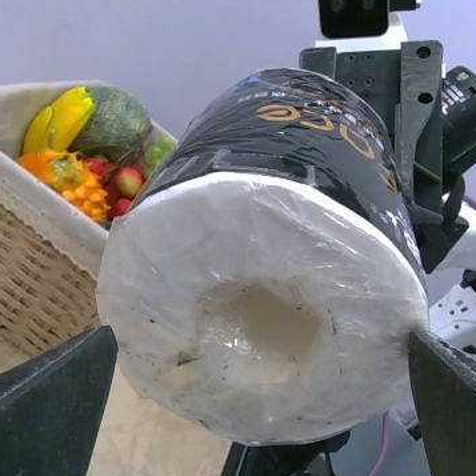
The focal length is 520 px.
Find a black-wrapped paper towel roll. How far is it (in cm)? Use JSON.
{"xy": [260, 298], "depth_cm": 14.7}
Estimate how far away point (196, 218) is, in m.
0.132
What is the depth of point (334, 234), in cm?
13.2
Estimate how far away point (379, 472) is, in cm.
80.3
